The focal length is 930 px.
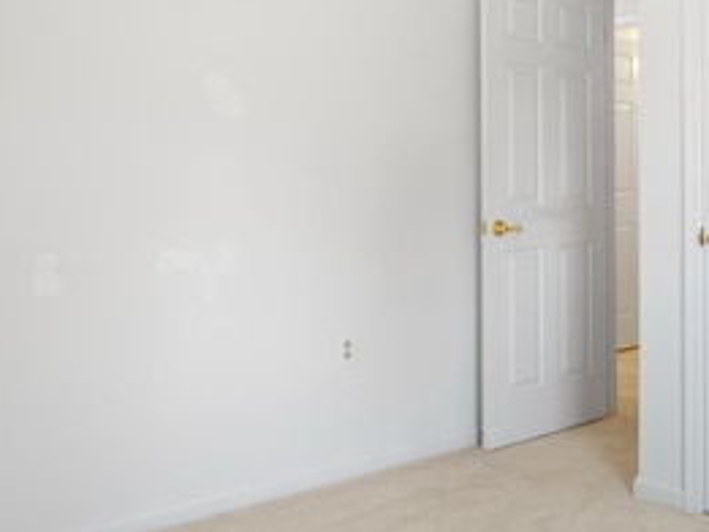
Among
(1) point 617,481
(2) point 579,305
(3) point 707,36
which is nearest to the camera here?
(3) point 707,36

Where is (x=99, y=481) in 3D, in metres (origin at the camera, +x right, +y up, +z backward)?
(-0.77, -0.66, -3.19)

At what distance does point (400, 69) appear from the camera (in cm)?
373

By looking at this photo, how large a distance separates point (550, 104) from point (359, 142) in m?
0.95

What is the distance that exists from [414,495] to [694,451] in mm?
1016

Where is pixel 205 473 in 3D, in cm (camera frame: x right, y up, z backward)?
(-48, -69, -339)

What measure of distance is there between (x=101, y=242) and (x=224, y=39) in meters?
0.80

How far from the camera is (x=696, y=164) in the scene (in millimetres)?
2978

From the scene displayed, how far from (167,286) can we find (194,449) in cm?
56

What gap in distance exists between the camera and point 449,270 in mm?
3941

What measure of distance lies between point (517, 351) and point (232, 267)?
134cm

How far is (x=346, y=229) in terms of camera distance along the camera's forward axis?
3638 mm

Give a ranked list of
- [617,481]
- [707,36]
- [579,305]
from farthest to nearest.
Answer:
1. [579,305]
2. [617,481]
3. [707,36]

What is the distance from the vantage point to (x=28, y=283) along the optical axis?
9.93ft

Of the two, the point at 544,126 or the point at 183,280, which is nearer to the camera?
the point at 183,280

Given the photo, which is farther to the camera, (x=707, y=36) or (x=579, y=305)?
(x=579, y=305)

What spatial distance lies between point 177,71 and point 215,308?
810 mm

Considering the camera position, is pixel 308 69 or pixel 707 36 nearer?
pixel 707 36

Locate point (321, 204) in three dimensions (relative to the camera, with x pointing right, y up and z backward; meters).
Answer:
(-0.11, 0.24, -3.57)

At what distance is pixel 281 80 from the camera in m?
3.43

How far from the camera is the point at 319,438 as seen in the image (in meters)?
3.63

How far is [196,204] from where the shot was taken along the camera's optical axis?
10.8 feet

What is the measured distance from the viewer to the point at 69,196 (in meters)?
3.06
